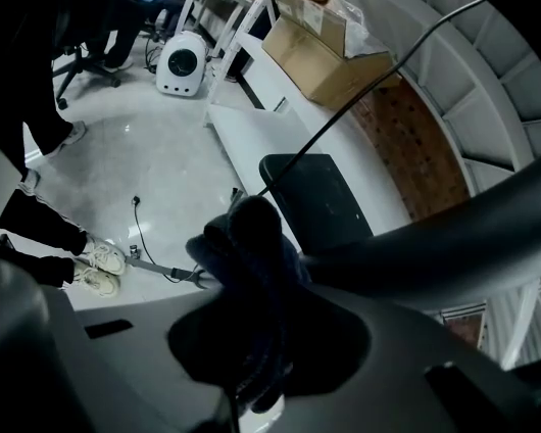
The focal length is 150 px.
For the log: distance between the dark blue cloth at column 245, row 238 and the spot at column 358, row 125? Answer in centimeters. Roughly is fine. 102 centimeters.
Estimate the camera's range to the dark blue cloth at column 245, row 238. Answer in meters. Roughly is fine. 0.07 meters.
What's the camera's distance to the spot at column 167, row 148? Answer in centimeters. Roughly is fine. 74 centimeters.
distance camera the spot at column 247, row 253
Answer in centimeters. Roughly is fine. 7 centimeters.
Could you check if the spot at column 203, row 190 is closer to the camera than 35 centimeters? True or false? False.
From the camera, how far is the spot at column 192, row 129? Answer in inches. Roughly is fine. 34 inches.
